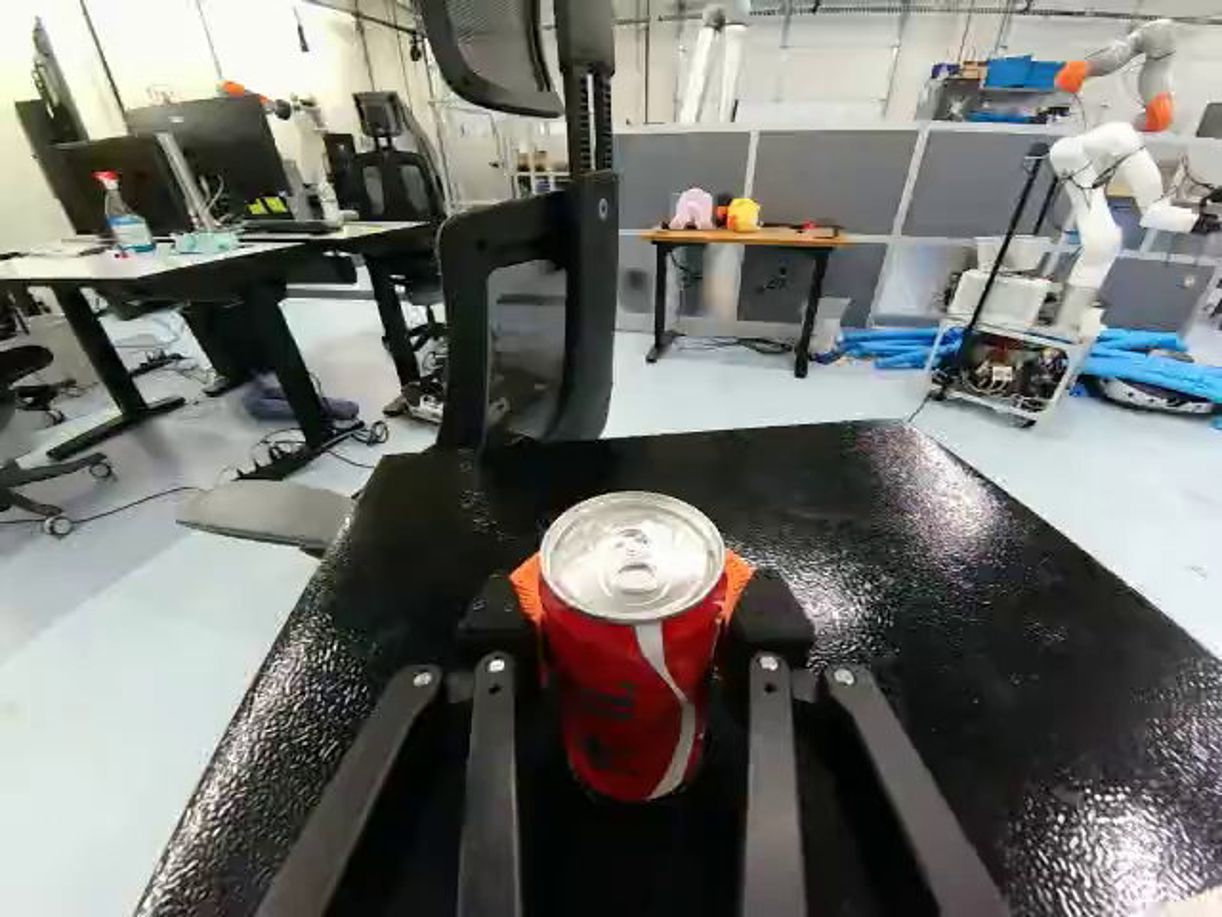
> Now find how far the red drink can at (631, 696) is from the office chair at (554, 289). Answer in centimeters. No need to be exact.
About 50 centimeters, straight-line.
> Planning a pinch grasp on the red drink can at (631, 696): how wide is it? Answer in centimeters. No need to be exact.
5 centimeters or so.
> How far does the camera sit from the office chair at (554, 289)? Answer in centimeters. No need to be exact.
The office chair at (554, 289) sits about 54 centimeters away.
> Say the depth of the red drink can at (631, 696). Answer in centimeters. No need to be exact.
14 centimeters or so.
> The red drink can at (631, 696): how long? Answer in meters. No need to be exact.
close to 0.11 meters
